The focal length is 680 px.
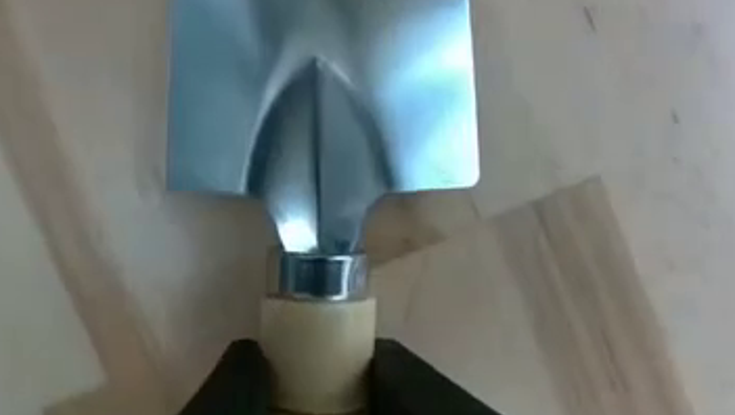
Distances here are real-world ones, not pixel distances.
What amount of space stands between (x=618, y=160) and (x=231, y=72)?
0.061 metres

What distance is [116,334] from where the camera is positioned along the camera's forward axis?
0.107 meters

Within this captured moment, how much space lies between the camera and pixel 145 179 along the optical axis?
10.7 centimetres

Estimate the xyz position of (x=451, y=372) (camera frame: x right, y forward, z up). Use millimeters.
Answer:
(13, 112, -27)

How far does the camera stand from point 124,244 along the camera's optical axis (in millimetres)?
107

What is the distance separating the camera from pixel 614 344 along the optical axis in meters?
0.114

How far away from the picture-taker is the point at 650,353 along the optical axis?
0.115 metres

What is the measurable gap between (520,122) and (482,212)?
0.049 ft

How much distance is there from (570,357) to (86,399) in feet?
0.261

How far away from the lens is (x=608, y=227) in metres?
0.114

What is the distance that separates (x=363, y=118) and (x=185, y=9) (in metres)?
0.031

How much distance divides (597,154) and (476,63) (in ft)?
0.078

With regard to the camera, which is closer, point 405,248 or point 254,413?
point 254,413

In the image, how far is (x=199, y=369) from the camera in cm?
10.8

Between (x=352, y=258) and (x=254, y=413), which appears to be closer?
(x=254, y=413)

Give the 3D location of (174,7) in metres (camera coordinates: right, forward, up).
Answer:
(-0.029, 0.101, 0.030)

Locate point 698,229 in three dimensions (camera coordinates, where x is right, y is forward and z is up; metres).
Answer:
(0.051, 0.115, -0.004)

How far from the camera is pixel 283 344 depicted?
0.095 metres

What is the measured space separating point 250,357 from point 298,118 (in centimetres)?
3.5

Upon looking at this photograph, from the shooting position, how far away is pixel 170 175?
101mm
